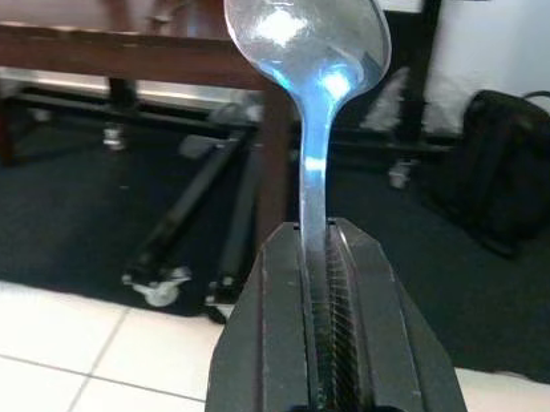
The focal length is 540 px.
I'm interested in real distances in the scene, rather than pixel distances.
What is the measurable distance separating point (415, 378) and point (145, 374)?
1057 mm

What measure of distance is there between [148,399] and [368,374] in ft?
3.341

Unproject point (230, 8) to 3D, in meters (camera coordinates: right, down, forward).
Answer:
(-0.011, -0.051, 0.135)

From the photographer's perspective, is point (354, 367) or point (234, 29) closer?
point (354, 367)

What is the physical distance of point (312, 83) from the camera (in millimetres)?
124

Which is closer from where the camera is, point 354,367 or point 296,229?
point 354,367

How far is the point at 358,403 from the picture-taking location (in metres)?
0.072

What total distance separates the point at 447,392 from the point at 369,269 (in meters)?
0.022

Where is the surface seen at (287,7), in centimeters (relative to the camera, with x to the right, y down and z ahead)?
(0.3, -4.8, 12.7)

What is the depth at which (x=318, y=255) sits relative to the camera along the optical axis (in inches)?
3.69

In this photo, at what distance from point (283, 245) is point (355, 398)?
31 mm

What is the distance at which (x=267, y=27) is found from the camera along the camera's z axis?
0.419 ft

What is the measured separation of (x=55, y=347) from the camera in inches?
42.84

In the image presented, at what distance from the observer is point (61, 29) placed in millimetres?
688

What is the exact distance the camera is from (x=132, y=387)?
1.022 m

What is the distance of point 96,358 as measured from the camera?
107.2 cm

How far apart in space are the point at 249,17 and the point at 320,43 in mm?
19

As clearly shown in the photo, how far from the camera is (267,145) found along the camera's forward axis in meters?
0.758

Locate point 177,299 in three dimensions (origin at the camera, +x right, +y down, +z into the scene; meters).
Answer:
(-0.215, 0.203, 1.192)

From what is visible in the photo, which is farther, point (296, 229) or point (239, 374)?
point (296, 229)
